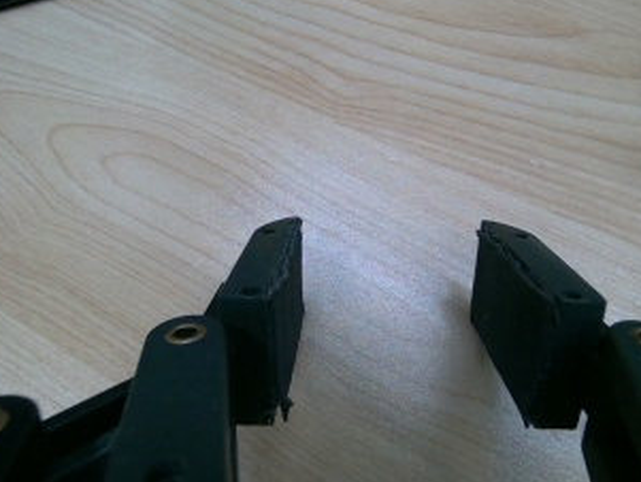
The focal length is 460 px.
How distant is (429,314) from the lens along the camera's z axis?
0.11 metres

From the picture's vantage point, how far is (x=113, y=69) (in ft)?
0.51

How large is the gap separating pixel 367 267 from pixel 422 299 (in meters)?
0.02

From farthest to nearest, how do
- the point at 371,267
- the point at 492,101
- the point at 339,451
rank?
the point at 492,101, the point at 371,267, the point at 339,451

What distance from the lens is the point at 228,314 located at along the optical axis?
0.227 feet

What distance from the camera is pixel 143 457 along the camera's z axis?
49 mm

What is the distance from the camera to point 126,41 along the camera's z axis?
0.16 meters

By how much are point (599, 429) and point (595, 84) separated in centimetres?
12.1

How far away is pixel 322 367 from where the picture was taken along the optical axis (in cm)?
10.2

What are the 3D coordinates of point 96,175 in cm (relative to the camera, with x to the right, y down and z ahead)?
(-6.2, -1.8, 13.3)

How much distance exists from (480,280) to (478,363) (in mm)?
24

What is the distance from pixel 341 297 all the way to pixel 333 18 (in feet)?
0.35

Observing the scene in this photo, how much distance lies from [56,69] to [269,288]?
0.13 metres

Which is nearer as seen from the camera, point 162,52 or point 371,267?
point 371,267

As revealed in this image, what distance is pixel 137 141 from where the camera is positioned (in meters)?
0.14

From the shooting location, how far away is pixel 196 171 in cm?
13.2

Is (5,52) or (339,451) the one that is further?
(5,52)

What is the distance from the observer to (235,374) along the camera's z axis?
0.07 m

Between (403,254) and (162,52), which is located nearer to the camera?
(403,254)

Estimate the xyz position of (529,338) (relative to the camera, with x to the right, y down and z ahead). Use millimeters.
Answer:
(33, 15, 70)

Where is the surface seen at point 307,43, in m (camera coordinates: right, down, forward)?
(-0.004, -0.067, 0.158)

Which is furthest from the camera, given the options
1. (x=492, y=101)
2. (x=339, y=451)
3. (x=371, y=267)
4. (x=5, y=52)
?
(x=5, y=52)

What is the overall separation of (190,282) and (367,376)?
48mm
